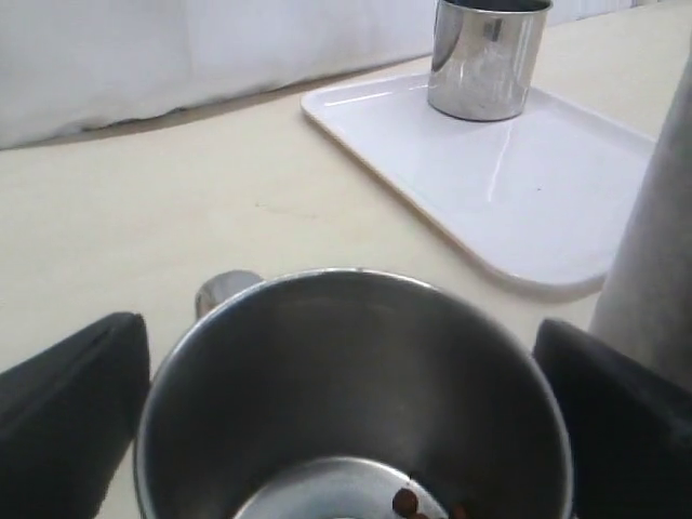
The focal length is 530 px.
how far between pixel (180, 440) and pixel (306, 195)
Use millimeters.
Around 221 mm
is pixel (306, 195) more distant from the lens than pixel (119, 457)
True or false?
True
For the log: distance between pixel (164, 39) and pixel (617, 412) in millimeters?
Around 367 mm
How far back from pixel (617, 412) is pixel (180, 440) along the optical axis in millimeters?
Around 28 mm
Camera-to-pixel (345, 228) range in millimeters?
Around 291 mm
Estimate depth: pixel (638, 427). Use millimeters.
Around 74 mm
